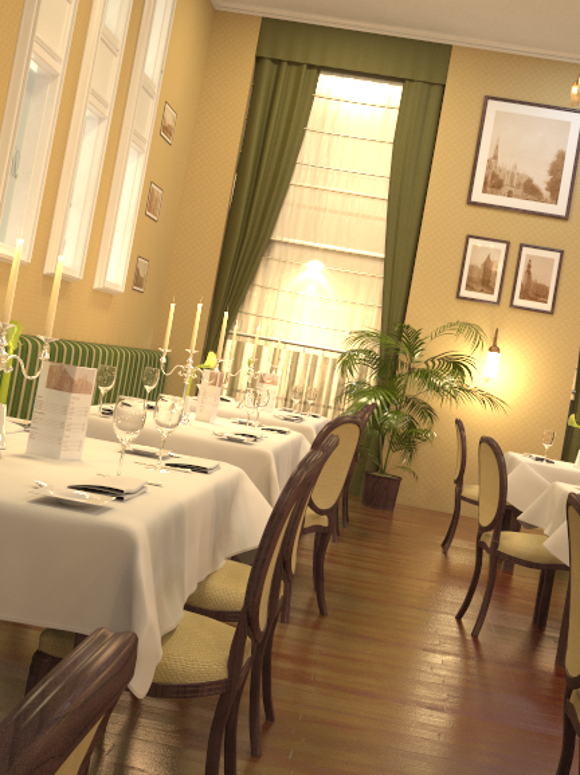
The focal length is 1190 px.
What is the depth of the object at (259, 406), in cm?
631.8
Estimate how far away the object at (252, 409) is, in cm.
584.4
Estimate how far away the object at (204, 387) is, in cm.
610.5
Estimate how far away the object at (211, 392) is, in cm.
630.6
